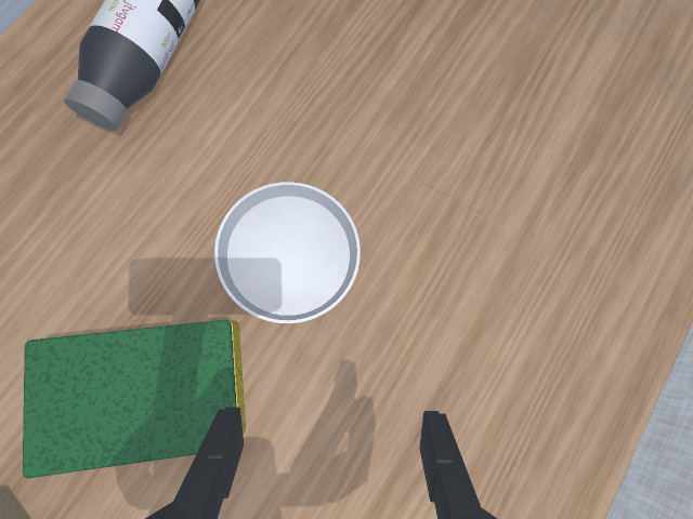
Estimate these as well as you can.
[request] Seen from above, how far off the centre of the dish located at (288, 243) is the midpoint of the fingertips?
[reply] 8.3 cm
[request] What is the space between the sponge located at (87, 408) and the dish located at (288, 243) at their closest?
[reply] 0.9 cm
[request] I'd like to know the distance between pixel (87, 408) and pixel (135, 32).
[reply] 20.9 cm
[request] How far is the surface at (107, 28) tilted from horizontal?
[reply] 4°
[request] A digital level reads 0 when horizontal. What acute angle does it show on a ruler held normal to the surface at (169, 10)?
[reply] 33°
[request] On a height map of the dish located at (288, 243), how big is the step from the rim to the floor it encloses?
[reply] 1.2 cm
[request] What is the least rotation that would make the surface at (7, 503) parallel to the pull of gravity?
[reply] 0°
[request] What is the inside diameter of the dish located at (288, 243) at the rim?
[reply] 8.4 cm
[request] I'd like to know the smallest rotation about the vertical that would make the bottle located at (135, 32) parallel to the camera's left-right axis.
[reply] 69°
